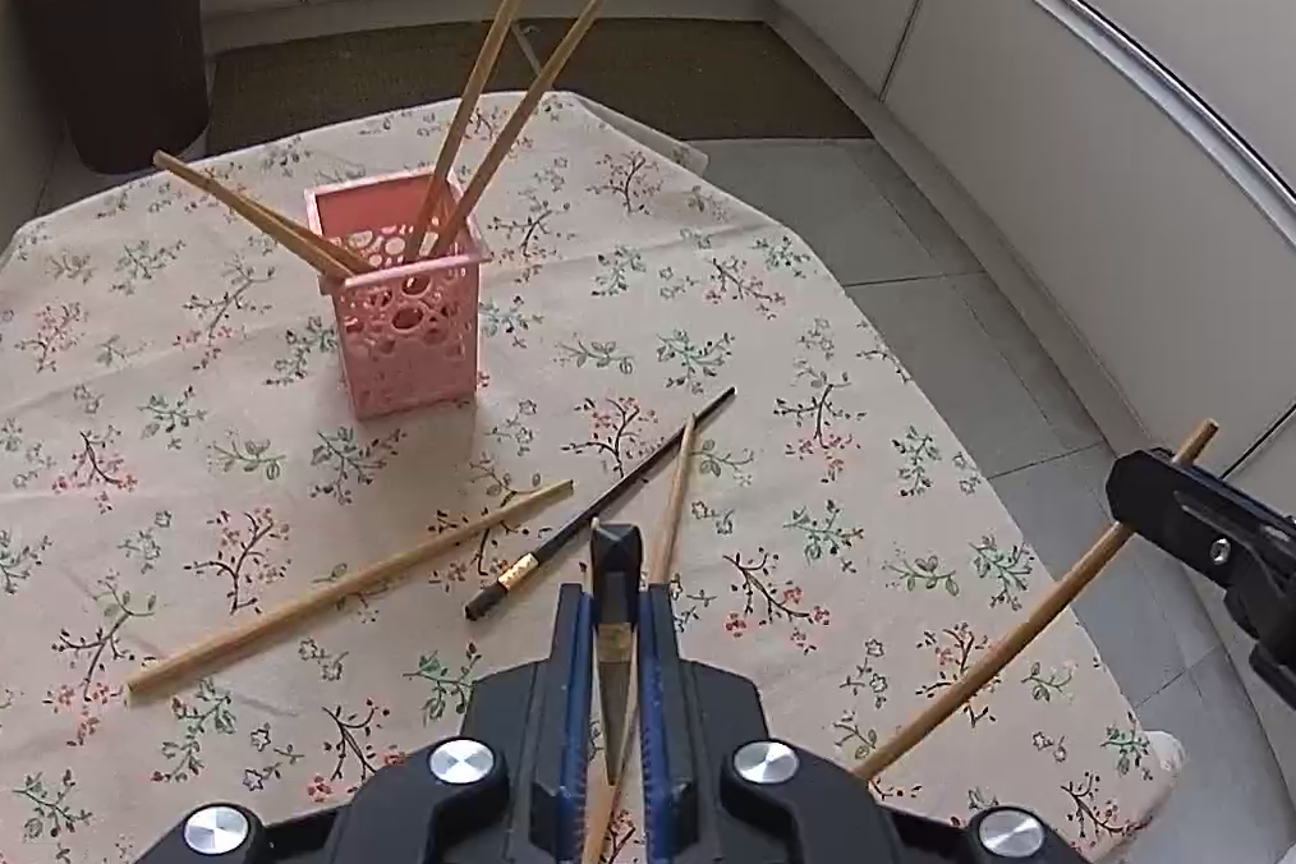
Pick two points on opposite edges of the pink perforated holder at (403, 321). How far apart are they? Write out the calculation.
True span ≈ 12.0 cm
Edges: (384, 176), (434, 402)
Apparent span = √((434 − 384)² + (402 − 176)²) = 231 px
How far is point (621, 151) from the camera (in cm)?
55.3
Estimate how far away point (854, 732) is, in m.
0.337
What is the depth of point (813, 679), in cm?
35.1
